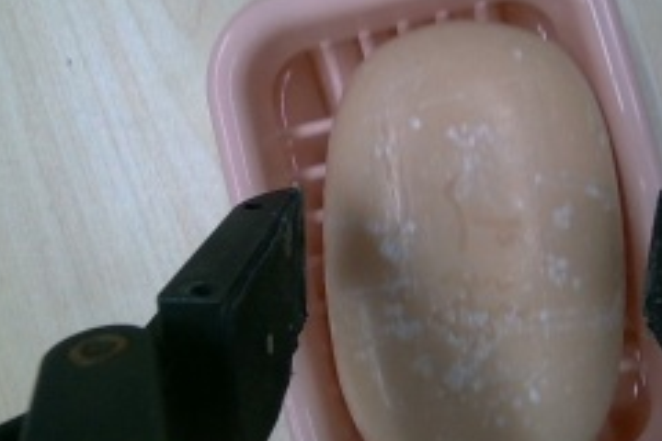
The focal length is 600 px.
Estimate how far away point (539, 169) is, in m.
0.110
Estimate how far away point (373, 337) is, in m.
0.111
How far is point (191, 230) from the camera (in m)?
0.154
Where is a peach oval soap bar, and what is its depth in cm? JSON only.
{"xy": [473, 224], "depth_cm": 10.9}
